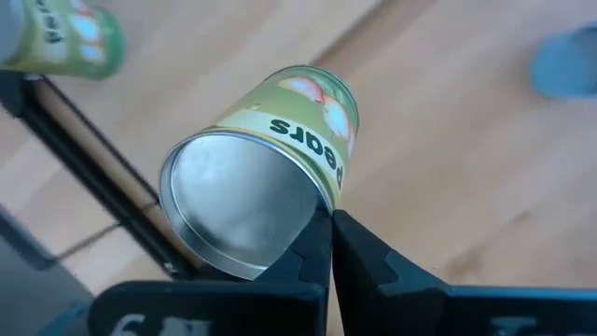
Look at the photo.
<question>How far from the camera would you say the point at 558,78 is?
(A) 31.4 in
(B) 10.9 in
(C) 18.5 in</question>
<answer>B</answer>
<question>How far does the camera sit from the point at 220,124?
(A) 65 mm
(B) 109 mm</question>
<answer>B</answer>
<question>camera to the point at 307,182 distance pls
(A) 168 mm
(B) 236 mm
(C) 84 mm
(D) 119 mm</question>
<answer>D</answer>
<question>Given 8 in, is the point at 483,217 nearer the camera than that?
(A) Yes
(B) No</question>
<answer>B</answer>
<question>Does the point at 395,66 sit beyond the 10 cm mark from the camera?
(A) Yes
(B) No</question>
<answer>A</answer>
